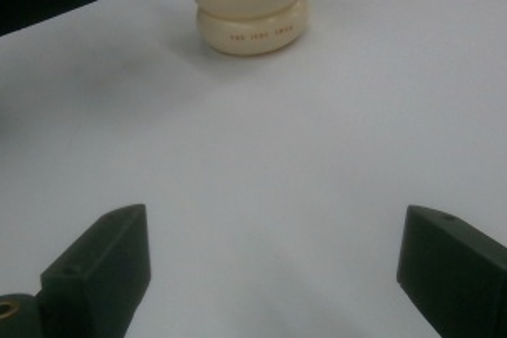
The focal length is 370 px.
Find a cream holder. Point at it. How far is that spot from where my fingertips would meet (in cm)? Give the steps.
Where the fingertips would meet: pixel (269, 221), depth ≈ 11.2 cm
Cream holder: pixel (246, 27), depth ≈ 29.7 cm
Forward = object depth - fingertip depth = 29.7 - 11.2 = 18.5 cm
Right of the fingertips ≈ -0.3 cm
Down from the fingertips ≈ -14.8 cm
Straight-line distance = sqrt(forward^2 + right^2 + down^2) = sqrt(18.5^2 + (-0.3)^2 + (-14.8)^2) = 23.7 cm
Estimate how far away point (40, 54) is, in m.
0.371
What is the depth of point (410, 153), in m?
0.227
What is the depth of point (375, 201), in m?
0.207
